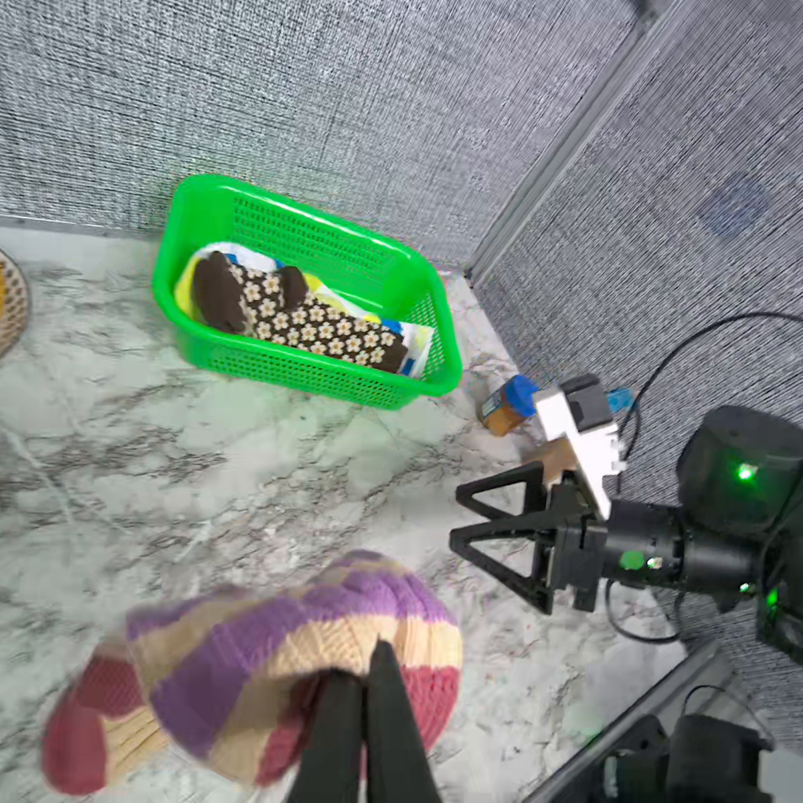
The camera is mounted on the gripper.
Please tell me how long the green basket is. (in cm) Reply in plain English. I make the green basket about 36.8 centimeters.
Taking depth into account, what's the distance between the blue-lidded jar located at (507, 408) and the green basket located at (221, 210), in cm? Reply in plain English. Close to 46.8 centimeters.
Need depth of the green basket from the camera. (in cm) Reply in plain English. The depth is 59.5 centimeters.
